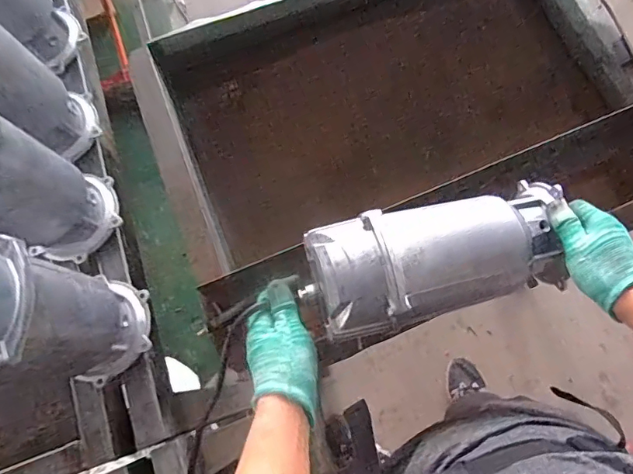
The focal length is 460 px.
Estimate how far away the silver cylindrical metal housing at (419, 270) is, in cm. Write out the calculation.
Edges: (307, 287), (553, 231)
Real size ~ 28.9 cm
Size in pixels = sqrt((553 - 307)**2 + (287 - 231)**2) = 252 px
Distance = focal length * real size / size in pixels = 460 * 28.9 / 252 = 52.8 cm
